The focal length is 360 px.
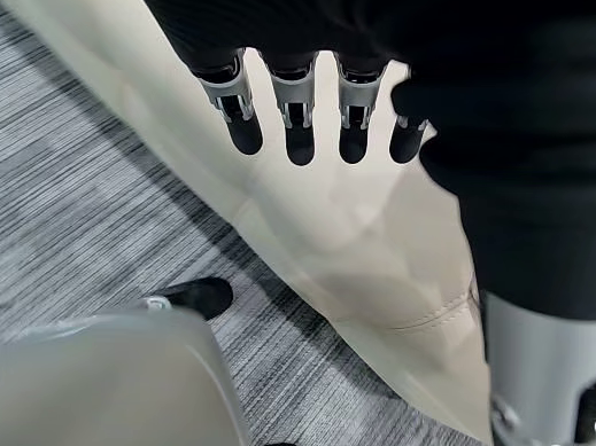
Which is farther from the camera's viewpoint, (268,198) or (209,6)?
(268,198)

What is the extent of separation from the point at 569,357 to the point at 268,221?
1.093 feet

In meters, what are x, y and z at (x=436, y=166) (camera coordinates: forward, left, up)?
(0.061, -0.024, 0.010)

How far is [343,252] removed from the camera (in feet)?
1.036

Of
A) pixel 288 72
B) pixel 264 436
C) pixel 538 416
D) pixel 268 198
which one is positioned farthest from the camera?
pixel 264 436

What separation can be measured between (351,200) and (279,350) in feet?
1.211

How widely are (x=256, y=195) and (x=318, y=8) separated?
0.300 metres

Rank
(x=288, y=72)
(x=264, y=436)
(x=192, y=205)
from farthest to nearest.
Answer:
(x=192, y=205) → (x=264, y=436) → (x=288, y=72)

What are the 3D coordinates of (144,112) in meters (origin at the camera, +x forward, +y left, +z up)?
(0.453, 0.184, 0.132)

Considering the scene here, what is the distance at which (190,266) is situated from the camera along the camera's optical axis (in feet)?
2.047

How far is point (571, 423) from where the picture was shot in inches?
2.40

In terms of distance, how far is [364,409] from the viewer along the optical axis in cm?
57.9

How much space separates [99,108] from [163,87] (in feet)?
1.365

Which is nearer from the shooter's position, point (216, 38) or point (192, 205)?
point (216, 38)

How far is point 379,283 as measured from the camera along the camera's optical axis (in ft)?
1.006

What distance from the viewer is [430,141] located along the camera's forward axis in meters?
0.063

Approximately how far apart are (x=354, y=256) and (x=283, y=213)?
80 millimetres

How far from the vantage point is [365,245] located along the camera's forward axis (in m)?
0.307

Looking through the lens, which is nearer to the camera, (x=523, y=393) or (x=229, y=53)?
(x=523, y=393)

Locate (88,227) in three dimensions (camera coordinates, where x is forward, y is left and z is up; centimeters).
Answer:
(62.7, 34.8, -0.9)

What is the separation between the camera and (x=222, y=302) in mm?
585

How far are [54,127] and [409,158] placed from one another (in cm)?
71.9

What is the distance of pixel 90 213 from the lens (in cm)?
63.5
